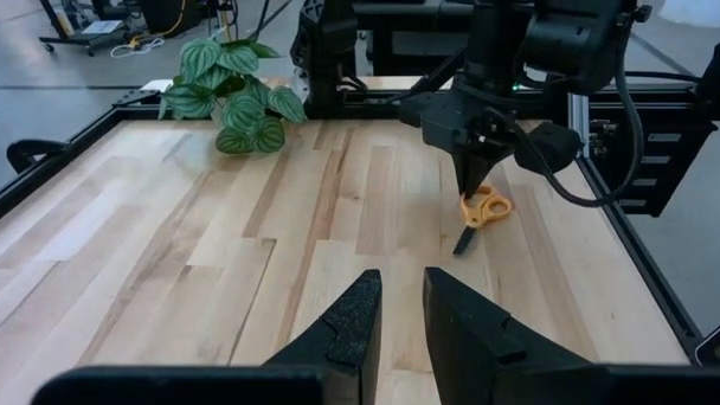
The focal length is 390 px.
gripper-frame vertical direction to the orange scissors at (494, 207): Down.
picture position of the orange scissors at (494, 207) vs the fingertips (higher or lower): Higher.
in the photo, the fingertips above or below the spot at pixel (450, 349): Above.
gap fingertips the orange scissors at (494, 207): 0.358 m.
